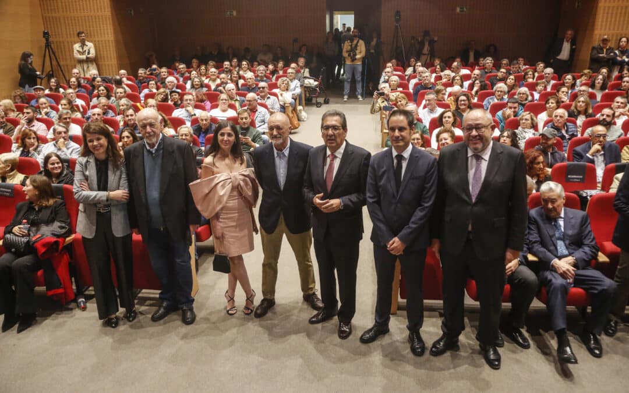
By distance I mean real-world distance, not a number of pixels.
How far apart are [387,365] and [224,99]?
160 inches

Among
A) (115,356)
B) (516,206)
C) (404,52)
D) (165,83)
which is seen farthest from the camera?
(404,52)

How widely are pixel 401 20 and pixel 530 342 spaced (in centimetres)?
1062

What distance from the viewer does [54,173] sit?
11.3 feet

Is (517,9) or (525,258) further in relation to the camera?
(517,9)

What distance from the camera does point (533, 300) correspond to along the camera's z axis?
3035 millimetres

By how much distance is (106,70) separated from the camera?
1038 centimetres

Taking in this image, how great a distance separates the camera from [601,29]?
908 centimetres

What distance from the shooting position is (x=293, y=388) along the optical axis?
7.64 ft

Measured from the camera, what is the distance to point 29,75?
881cm

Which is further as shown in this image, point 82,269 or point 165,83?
point 165,83

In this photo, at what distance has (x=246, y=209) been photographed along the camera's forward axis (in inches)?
113

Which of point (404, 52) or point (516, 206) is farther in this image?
point (404, 52)

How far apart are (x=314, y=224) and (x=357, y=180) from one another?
38 cm

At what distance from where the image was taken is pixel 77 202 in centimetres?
318

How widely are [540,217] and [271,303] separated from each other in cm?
183

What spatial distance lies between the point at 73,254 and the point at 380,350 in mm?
2240

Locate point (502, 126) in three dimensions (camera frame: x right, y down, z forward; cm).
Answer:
(229, -85, 542)

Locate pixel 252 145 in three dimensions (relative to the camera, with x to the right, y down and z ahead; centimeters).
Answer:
(-61, -50, 438)

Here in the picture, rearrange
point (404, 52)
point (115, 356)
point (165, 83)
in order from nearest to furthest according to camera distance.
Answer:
point (115, 356)
point (165, 83)
point (404, 52)

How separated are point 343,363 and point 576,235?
163 centimetres

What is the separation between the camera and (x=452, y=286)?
2463 millimetres

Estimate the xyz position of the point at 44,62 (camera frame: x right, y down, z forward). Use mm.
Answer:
(-5963, -2972, 9797)
